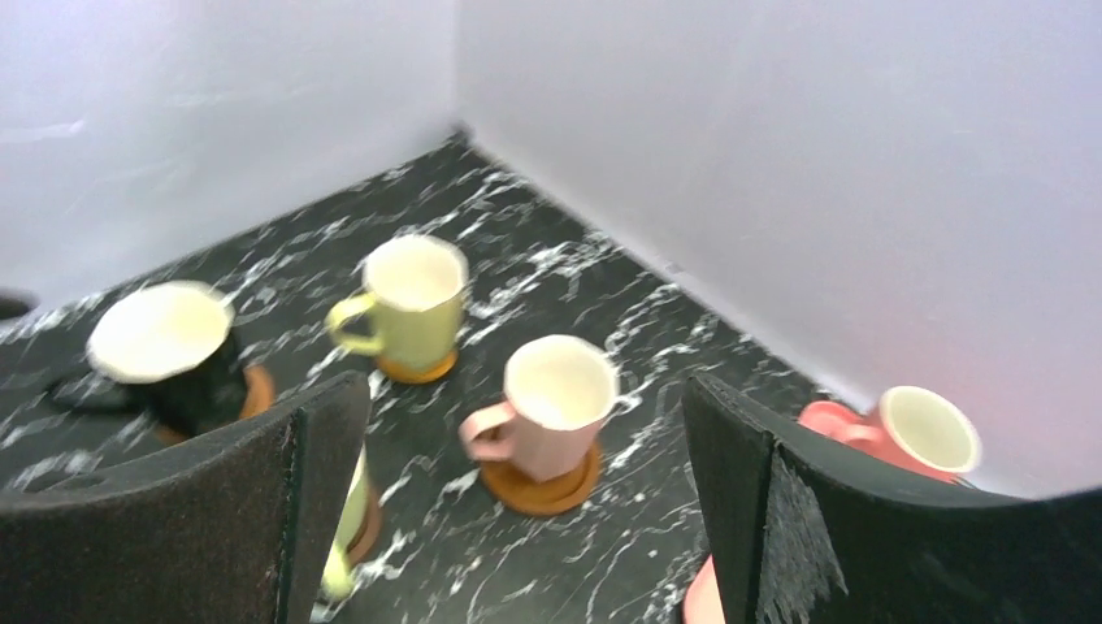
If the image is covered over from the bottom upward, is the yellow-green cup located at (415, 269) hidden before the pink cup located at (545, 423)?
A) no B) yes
A) no
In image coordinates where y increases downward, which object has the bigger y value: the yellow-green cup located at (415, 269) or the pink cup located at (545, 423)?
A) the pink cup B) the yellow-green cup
A) the pink cup
